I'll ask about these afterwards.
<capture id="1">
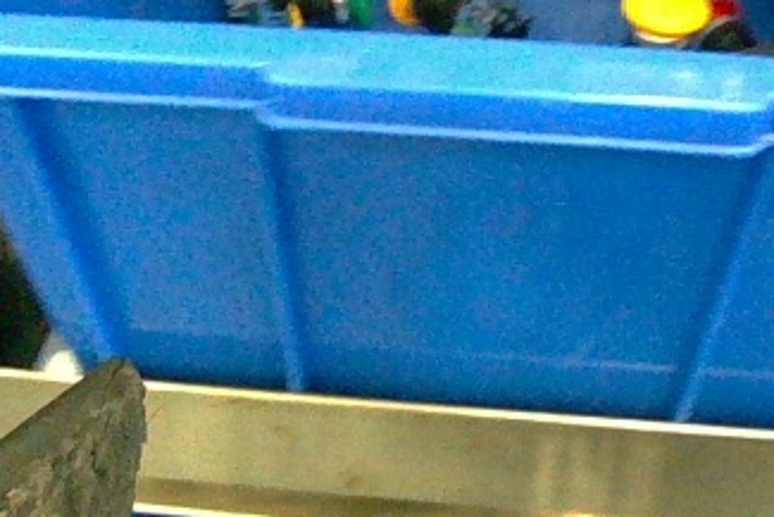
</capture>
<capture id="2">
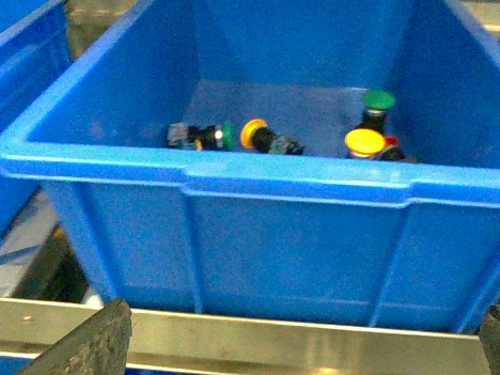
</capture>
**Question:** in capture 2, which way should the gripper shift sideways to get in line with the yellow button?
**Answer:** Right.

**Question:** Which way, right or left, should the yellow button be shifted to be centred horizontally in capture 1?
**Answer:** Left.

